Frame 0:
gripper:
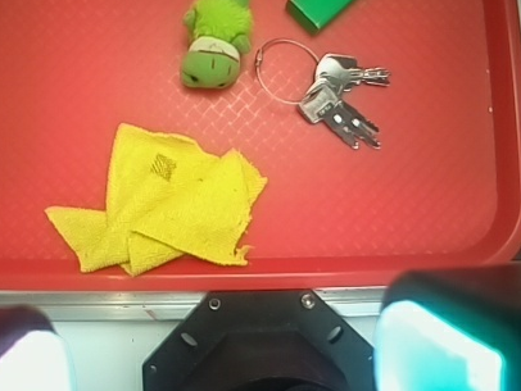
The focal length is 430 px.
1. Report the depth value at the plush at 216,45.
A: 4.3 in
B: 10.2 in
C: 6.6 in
B
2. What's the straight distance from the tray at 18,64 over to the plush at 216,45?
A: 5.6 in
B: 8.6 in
A
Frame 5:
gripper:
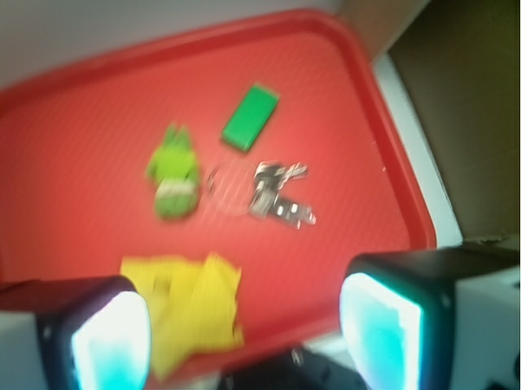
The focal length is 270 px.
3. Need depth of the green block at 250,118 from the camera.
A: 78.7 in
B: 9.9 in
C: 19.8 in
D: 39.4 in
B
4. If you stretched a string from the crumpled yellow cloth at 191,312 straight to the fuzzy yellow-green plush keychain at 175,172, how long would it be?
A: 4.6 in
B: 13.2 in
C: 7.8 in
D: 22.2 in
A
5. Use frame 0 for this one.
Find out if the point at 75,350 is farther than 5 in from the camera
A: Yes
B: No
A
